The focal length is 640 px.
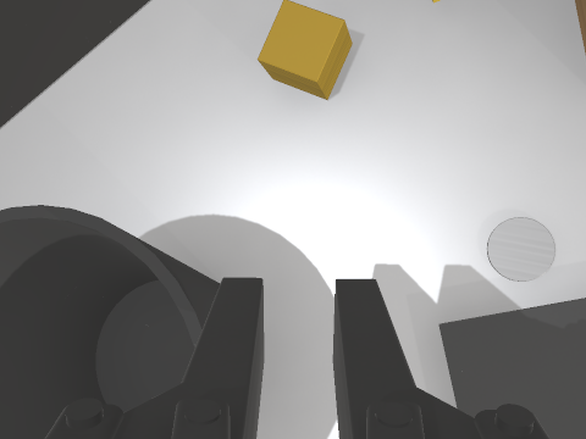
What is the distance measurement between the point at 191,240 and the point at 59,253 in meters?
0.060

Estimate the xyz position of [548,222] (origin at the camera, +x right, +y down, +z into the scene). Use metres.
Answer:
(0.082, 0.001, 0.208)

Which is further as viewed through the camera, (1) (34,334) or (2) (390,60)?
(2) (390,60)

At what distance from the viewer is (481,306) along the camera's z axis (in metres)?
0.210

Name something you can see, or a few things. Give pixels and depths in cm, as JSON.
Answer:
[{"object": "block", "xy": [305, 49], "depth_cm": 20.8}, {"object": "coin", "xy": [520, 249], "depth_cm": 20.7}, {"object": "cup", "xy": [39, 323], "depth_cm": 20.3}]

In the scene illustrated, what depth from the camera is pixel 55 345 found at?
8.38 inches

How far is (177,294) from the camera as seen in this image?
0.462ft

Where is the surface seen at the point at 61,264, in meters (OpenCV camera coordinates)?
(-0.068, 0.013, 0.188)

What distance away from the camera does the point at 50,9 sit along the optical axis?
118.2cm

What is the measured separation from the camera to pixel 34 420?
0.654 ft

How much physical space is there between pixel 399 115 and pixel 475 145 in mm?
27

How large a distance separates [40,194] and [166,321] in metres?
0.073

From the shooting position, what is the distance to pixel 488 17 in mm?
218

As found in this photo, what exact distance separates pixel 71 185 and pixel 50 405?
83 mm

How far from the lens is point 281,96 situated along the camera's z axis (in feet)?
0.758

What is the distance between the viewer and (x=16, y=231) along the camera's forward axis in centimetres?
15.9
